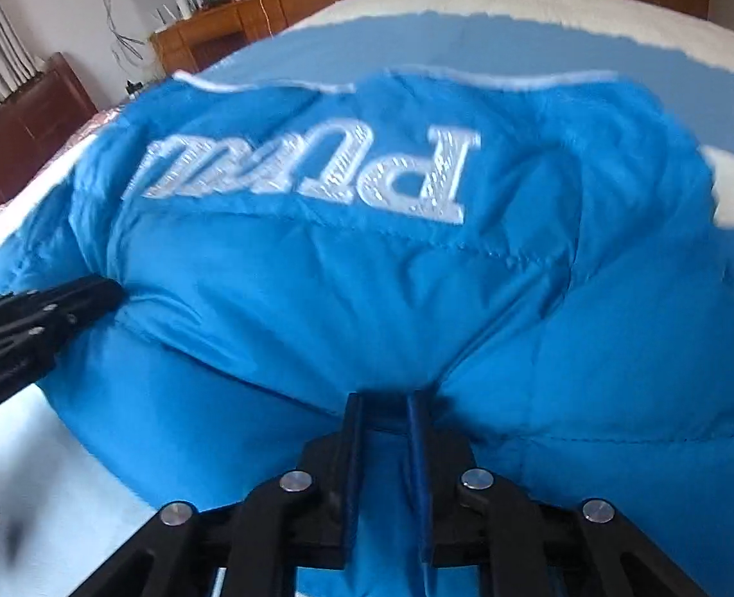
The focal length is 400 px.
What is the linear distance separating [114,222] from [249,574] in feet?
0.76

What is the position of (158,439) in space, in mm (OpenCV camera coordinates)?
(-79, 52, 127)

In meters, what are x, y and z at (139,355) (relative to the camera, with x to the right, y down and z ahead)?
(-0.100, 0.024, 0.151)

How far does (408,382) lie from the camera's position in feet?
0.41

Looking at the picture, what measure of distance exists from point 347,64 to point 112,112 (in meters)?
2.02

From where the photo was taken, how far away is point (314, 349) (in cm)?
13.5

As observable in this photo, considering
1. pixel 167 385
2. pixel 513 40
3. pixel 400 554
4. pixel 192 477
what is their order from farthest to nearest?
pixel 513 40 → pixel 167 385 → pixel 192 477 → pixel 400 554

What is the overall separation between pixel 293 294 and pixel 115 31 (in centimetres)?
283.2

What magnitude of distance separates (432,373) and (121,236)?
0.19 metres

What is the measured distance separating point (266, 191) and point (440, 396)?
0.381 feet

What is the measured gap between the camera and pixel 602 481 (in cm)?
9.2

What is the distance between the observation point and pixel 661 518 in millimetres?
78

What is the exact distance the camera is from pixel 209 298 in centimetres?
15.1

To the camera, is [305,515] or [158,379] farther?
[158,379]

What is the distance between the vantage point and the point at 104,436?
139 mm

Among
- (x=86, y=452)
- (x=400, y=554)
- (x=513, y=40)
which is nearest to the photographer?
(x=400, y=554)

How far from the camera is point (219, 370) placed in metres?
0.14

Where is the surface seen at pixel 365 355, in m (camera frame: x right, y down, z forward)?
(0.000, 0.019, 0.130)

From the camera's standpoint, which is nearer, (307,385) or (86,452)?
(307,385)

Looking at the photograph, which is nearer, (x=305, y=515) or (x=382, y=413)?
(x=305, y=515)

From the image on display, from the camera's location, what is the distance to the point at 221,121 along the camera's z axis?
232 mm

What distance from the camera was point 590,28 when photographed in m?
0.39
